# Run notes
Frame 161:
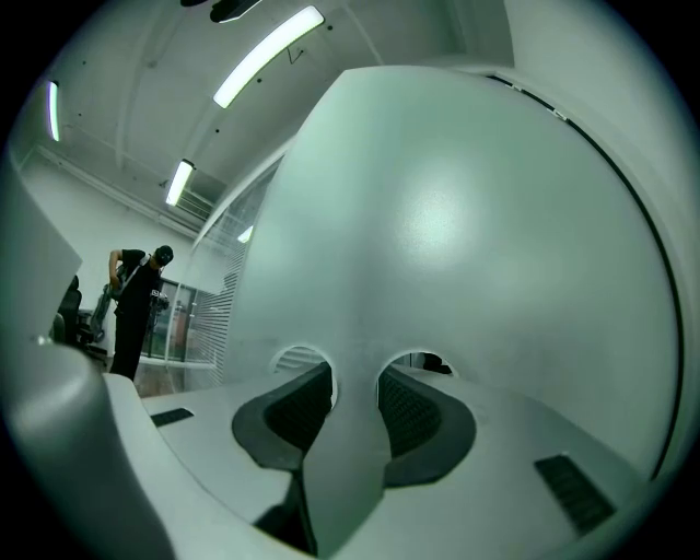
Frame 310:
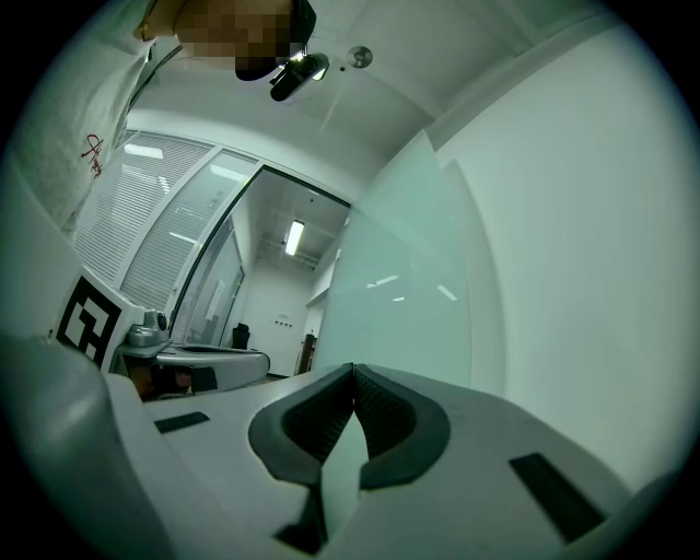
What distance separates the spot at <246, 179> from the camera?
roughly 1.02 m
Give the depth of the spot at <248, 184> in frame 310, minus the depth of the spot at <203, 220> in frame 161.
-1.72 m
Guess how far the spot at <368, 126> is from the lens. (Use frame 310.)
roughly 1.81 m
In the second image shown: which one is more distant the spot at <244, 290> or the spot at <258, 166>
the spot at <244, 290>
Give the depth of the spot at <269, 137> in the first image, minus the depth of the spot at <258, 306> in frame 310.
-2.19 m
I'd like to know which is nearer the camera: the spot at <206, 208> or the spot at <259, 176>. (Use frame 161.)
the spot at <259, 176>
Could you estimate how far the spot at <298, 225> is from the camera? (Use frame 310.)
roughly 2.76 m
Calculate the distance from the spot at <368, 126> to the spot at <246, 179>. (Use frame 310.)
roughly 1.89 m
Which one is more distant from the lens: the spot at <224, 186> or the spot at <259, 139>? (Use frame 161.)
the spot at <224, 186>
